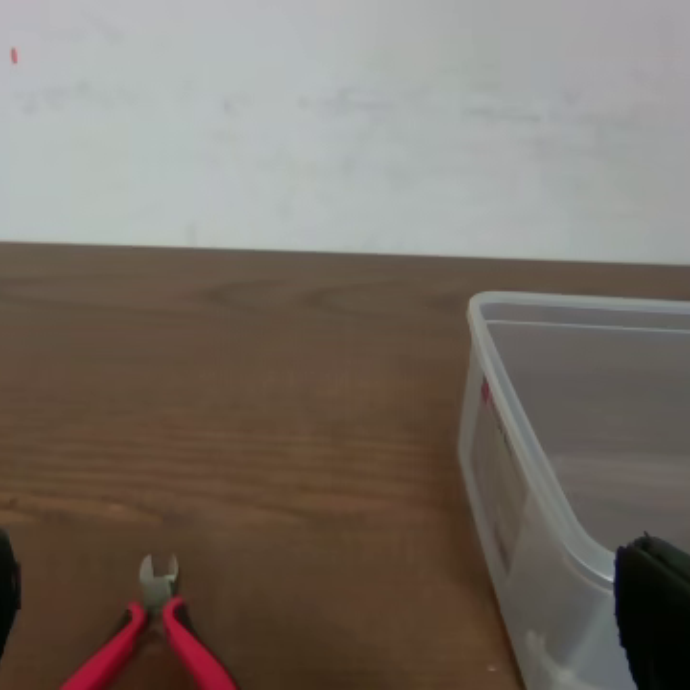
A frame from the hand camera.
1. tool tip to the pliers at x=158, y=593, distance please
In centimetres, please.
20.9
